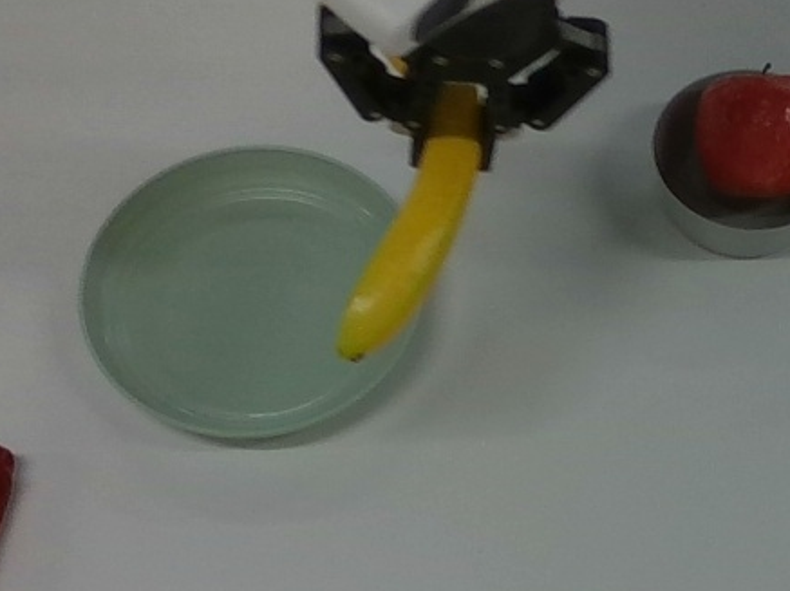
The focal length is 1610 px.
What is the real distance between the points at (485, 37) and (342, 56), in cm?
8.4
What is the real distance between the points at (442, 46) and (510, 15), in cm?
3.7
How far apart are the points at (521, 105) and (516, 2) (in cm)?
11.6
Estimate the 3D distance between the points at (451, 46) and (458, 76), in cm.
6.1
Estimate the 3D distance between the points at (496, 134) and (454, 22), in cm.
12.2
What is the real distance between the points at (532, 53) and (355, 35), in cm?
8.0
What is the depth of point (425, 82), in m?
0.74
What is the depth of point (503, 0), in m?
0.66
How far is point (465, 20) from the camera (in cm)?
67.3
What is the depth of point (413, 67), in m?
0.74
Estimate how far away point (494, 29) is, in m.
0.68
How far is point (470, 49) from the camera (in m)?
0.69
